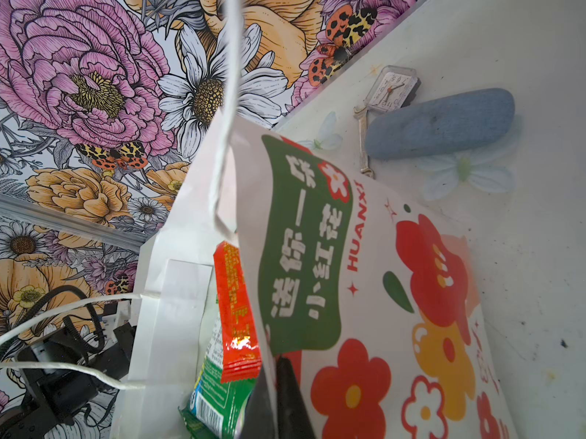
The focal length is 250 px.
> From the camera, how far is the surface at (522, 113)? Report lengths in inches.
It's about 11.7 in away.
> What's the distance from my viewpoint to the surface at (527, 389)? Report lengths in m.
0.220 m or so.
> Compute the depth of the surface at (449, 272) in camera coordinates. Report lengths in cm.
Somewhere near 18.6 cm.
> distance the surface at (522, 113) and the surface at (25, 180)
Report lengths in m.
Somewhere around 1.021 m.
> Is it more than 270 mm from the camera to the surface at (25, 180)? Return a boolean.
True
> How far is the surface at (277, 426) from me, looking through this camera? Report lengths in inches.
Around 2.3 in.
